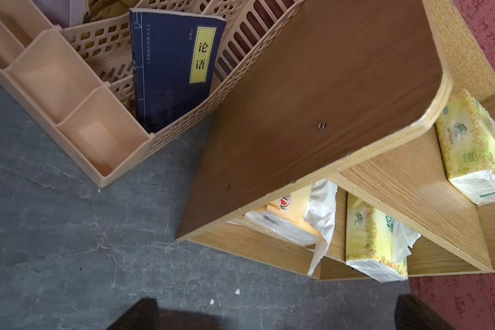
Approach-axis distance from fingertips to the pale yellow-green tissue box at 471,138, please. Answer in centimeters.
23.1 centimeters
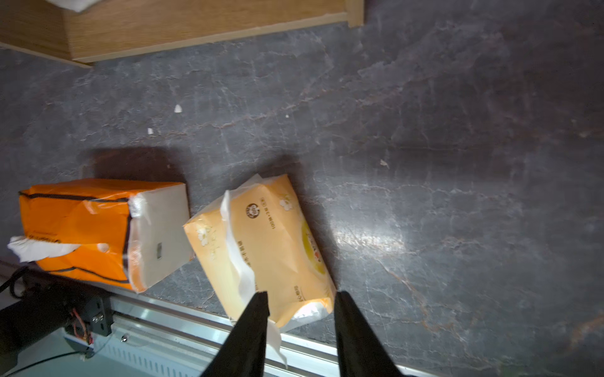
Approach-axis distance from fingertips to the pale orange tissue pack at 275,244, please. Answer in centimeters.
6.6 centimeters
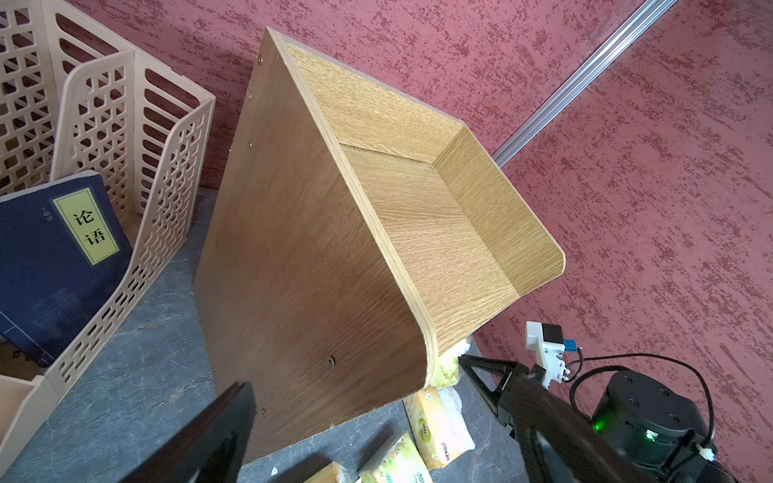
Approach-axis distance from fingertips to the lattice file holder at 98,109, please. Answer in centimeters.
24.8 centimeters
